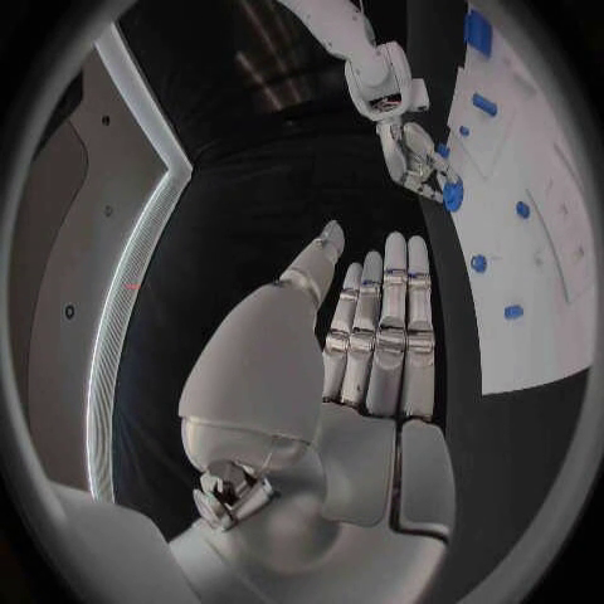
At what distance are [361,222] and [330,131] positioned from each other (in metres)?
0.771

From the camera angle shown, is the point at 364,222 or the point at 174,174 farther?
the point at 174,174

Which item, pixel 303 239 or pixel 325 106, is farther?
pixel 325 106

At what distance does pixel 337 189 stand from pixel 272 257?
419 millimetres

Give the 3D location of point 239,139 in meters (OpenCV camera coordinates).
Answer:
(-0.535, -1.058, 1.122)

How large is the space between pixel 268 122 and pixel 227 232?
34.70 inches

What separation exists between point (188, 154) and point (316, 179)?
4.098ft

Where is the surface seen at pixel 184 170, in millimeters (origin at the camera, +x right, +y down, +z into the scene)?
(-1044, -897, 1113)

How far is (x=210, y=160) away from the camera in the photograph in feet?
3.871

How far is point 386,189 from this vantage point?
70.4 cm

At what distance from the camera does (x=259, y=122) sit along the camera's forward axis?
1056mm

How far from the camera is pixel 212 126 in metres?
1.029

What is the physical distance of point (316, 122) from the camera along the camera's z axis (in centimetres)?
102.3

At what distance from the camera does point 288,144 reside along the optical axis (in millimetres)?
1021

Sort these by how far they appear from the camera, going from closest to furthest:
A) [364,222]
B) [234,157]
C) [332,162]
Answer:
[364,222] → [332,162] → [234,157]

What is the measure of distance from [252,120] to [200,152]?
1.772 ft

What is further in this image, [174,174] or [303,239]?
[174,174]

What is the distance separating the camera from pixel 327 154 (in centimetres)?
89.3

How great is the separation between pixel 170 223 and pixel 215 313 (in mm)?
887

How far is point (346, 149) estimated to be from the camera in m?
0.884

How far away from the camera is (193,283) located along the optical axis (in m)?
0.729

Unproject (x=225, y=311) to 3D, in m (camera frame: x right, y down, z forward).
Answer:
(-0.311, 0.036, 0.637)

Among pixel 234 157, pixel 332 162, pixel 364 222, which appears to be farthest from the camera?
pixel 234 157
